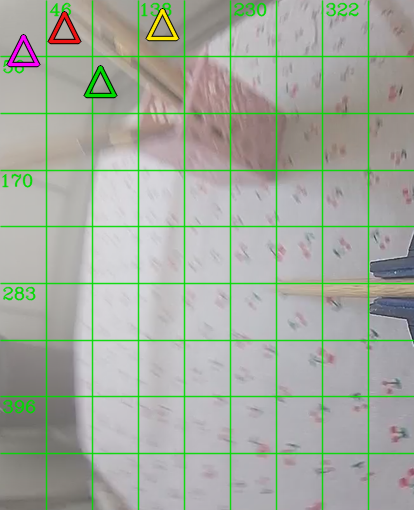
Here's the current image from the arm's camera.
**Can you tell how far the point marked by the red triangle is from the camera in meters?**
approximately 1.004 meters

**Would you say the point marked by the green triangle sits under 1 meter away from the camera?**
no

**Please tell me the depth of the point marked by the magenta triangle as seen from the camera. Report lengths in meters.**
approximately 1.101 meters

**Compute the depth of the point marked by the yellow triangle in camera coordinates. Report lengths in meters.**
approximately 1.000 meters

